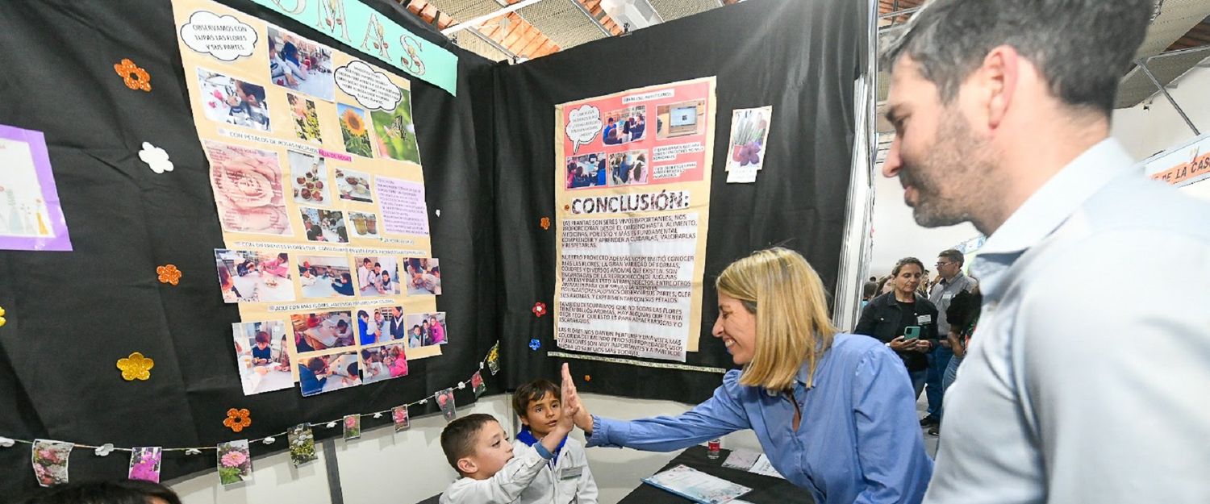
[request] What is the distance between the camera and the poster board located at (634,220)? Answer in a sentence.
[reply] The distance between the lens and the poster board located at (634,220) is 2.30 metres.
[request] Depth estimate for the speech bubble cutout located at (218,35), please. Answer in a sentence.
[reply] Measured from the camera, the speech bubble cutout located at (218,35) is 1.66 metres away.
[request] How far does the printed photo of children located at (254,276) lie from the point of view of this shot? Answer in a sentence.
[reply] From the viewpoint of this photo, the printed photo of children located at (254,276) is 1.72 metres away.
[request] How far from the printed photo of children located at (254,276) is the poster board located at (634,220)? Answer in a sentence.
[reply] The Euclidean distance from the poster board located at (634,220) to the printed photo of children located at (254,276) measures 1.35 metres.
[request] Find the depth of the woman holding phone. Tell me briefly.
[reply] The woman holding phone sits 3.65 metres from the camera.
[request] Need depth of the spot at (88,415) from the camera. Answer in a sentence.
[reply] The distance from the camera to the spot at (88,415) is 1.44 metres.
